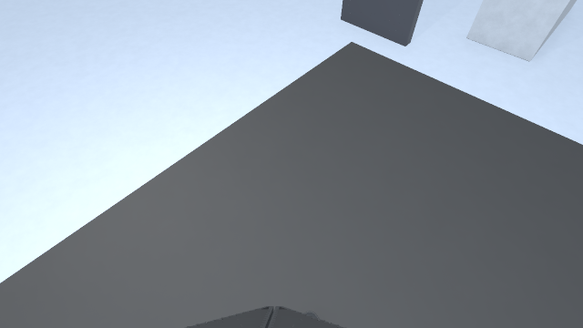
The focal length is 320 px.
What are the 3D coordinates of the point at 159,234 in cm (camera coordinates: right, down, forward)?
(-19.8, 10.6, 48.8)

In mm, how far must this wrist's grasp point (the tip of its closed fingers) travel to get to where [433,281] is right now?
358

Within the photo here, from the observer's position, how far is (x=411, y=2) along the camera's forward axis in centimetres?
194.3

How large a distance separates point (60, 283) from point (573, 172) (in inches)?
32.29

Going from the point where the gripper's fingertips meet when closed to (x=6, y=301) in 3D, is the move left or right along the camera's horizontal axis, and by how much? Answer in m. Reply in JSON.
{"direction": "left", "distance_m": 0.369}

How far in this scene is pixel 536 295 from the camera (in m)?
0.43

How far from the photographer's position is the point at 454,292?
432 millimetres

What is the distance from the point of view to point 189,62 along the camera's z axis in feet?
6.73

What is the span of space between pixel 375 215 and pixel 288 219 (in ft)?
0.45

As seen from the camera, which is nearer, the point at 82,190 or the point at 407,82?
the point at 407,82

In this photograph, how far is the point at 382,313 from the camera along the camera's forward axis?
0.42 metres

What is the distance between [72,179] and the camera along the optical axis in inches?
58.44

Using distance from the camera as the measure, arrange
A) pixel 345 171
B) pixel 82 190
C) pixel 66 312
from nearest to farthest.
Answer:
1. pixel 66 312
2. pixel 345 171
3. pixel 82 190

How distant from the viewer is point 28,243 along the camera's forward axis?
4.221 ft

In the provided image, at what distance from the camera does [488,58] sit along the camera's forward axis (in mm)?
2053

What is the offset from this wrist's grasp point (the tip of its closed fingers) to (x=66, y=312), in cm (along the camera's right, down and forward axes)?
(-28.3, 11.8, 26.1)

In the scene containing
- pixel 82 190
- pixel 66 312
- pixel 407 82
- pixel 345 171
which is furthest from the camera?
pixel 82 190

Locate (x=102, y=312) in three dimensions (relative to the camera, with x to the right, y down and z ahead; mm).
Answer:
(-245, 192, 420)

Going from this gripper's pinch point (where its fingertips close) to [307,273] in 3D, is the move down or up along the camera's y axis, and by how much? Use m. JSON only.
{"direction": "down", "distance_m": 0.077}

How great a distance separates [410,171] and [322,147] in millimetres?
158

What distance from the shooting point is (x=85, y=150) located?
159.1cm

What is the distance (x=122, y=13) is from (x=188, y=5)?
1.606 ft

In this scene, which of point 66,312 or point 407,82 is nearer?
point 66,312

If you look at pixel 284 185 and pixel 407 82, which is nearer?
pixel 284 185

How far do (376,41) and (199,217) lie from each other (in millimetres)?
2043

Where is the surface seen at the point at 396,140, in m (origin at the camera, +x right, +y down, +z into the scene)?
(0.196, -0.043, 0.604)

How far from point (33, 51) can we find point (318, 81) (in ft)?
7.67
